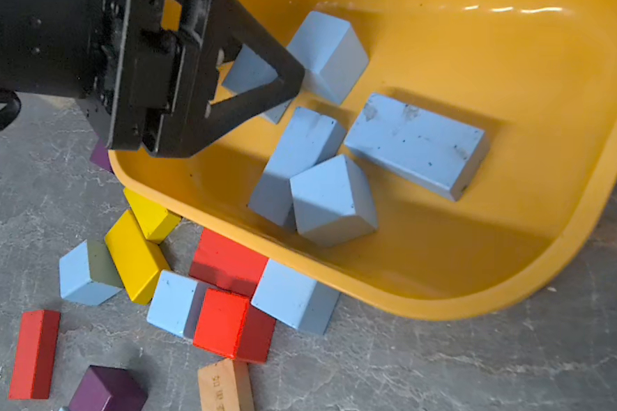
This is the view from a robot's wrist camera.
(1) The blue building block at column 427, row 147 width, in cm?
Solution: I'd put it at 3.1 centimeters.
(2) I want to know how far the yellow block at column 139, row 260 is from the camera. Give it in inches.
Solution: That's 12.1 inches.
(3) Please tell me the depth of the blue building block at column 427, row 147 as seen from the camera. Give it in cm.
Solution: Estimated at 21.3 centimeters.
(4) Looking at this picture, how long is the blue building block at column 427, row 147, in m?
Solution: 0.061 meters or so.
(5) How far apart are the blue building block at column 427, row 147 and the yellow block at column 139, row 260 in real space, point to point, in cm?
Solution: 18.9 centimeters
